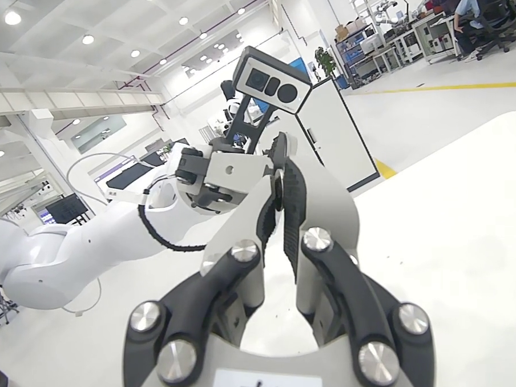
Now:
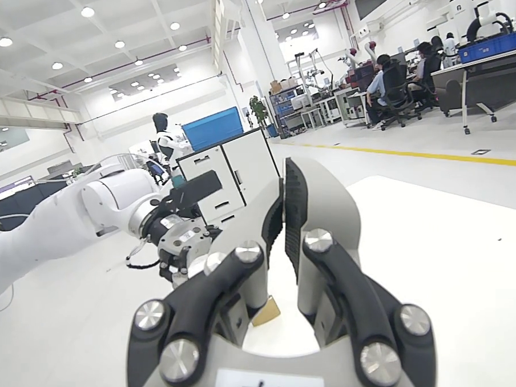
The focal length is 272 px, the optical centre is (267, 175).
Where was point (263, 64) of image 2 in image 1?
[326, 9]
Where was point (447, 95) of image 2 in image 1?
out of view
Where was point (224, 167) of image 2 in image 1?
[295, 127]
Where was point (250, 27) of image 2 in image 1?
out of view
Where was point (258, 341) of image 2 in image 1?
out of view
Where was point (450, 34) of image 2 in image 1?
out of view
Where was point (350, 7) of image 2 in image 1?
out of view
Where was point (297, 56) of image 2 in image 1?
out of view
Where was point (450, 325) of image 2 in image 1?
out of view
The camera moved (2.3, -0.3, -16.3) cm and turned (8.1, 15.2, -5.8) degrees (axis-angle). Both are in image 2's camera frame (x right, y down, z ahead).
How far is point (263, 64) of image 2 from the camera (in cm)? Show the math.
Match in image 1: (326, 9)
Lens distortion: small
With the camera's turn undone = (326, 9) rotated by (-8.1, -15.2, 5.8) degrees = (264, 64)
Shift in x = 264 - 263 = 1 px, too small to triangulate
Depth ~ 495.3 cm
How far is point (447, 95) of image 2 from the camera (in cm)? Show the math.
Match in image 1: out of view, so can't triangulate
Depth ~ 347.9 cm
